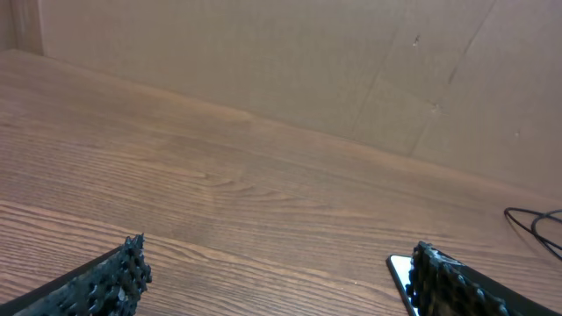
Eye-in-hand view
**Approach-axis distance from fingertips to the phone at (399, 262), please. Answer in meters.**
0.179 meters.

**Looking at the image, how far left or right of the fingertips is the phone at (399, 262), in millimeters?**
140 millimeters to the right.

